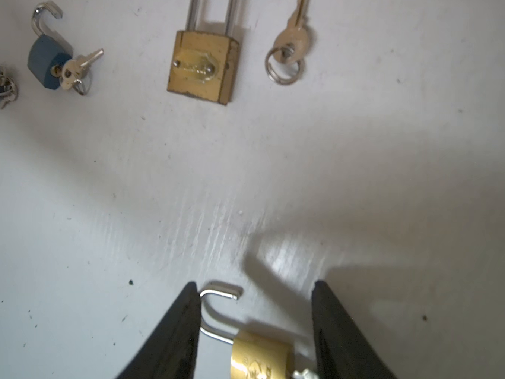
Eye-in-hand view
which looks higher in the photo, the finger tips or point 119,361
The finger tips.
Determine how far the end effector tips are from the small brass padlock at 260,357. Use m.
About 0.028m.
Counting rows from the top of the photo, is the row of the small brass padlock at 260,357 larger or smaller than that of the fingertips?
Larger.
